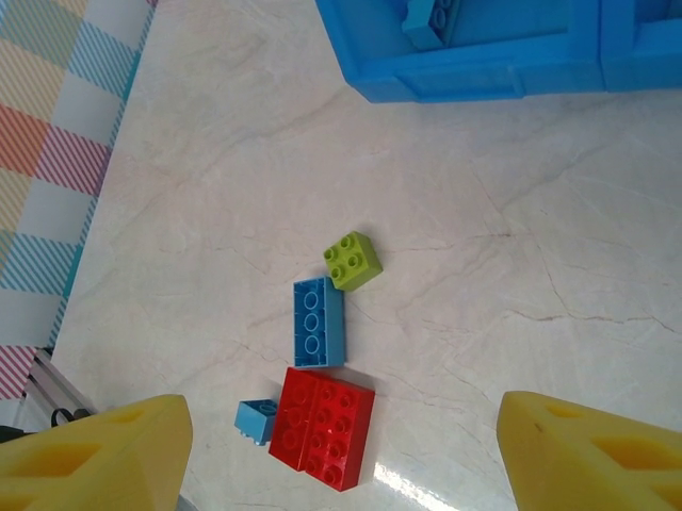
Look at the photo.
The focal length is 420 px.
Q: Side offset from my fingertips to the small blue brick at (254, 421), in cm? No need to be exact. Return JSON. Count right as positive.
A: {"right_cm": -6}
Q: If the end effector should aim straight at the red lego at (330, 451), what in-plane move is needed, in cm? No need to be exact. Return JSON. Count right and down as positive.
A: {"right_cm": -1, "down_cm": 16}
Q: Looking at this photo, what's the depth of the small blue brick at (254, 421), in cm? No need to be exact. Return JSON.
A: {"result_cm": 30}
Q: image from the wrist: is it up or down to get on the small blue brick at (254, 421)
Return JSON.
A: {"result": "down"}
